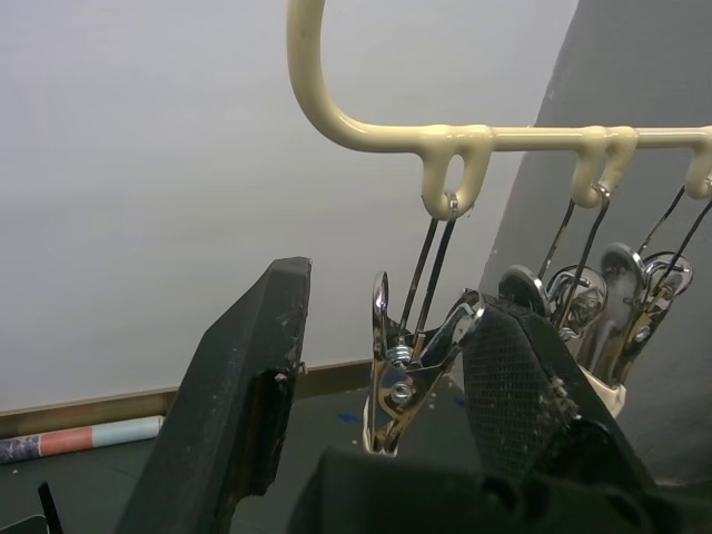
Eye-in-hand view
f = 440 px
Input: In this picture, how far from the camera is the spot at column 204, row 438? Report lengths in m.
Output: approximately 0.062 metres
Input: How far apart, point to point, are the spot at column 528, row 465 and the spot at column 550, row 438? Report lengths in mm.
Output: approximately 6 millimetres
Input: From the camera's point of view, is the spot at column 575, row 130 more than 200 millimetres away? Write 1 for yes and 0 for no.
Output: 0
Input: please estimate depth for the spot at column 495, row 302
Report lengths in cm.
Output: approximately 9.7 centimetres
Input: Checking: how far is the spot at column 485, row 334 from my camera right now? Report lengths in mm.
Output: approximately 94 millimetres
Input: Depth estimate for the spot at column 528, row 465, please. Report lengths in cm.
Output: approximately 6.9 centimetres
